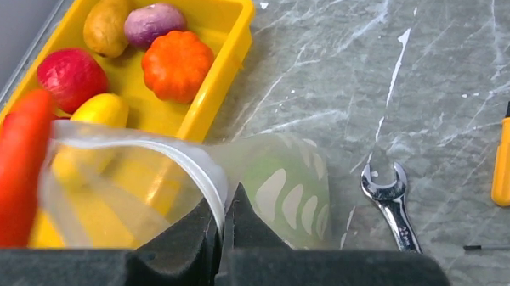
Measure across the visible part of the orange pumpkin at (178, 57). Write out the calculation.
Physical size ≈ 8.1 cm
Edges: (158, 97), (192, 32)
Apparent size = sqrt((192 - 158)^2 + (97 - 32)^2) = 73 px
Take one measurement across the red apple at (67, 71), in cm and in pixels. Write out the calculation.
Physical size ≈ 6.8 cm
Edges: (53, 52), (89, 99)
Apparent size = sqrt((89 - 53)^2 + (99 - 52)^2) = 59 px
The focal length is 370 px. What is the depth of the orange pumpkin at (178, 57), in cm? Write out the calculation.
Depth = focal length * physical size / apparent size = 370 * 8.1 / 73 = 41.1 cm
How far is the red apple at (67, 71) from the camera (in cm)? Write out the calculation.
Depth = focal length * physical size / apparent size = 370 * 6.8 / 59 = 42.6 cm
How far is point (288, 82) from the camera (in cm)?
42.4
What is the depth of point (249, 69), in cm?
44.5
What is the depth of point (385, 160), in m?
0.363
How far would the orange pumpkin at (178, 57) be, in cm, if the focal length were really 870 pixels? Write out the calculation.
Depth = focal length * physical size / apparent size = 870 * 8.1 / 73 = 96.5 cm
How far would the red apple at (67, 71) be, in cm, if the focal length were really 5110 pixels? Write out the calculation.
Depth = focal length * physical size / apparent size = 5110 * 6.8 / 59 = 588.9 cm
